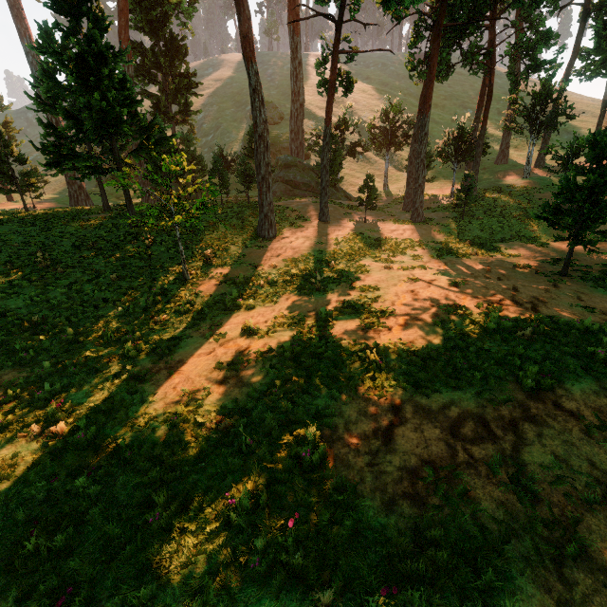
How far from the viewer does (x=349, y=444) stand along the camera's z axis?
5.68 meters

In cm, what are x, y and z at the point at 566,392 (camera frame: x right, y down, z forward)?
(554, 186, 638)

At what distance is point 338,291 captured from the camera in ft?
42.5

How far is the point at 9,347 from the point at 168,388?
594cm

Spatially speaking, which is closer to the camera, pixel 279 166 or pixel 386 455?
pixel 386 455

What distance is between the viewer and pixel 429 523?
14.3 ft

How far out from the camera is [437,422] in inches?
235

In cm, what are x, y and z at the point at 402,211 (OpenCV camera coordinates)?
(934, -863, 2861)

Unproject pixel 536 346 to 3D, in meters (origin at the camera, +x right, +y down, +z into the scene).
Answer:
(5.99, 1.11, 7.81)

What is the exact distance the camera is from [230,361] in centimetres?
851

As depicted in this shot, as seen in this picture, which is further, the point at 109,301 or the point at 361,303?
the point at 109,301

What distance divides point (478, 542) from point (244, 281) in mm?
11950

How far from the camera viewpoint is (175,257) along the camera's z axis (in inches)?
634

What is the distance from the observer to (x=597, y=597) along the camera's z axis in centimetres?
370

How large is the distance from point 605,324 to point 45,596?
13347mm

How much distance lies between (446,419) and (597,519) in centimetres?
232

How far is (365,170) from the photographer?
43344mm

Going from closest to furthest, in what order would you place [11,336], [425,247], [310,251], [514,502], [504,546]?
[504,546] < [514,502] < [11,336] < [310,251] < [425,247]

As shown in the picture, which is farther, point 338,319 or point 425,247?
point 425,247

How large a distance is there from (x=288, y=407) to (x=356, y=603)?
3.37 meters

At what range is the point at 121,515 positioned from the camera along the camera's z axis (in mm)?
4738

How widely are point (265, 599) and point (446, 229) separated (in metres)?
24.5

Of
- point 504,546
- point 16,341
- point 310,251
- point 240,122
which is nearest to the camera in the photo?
point 504,546
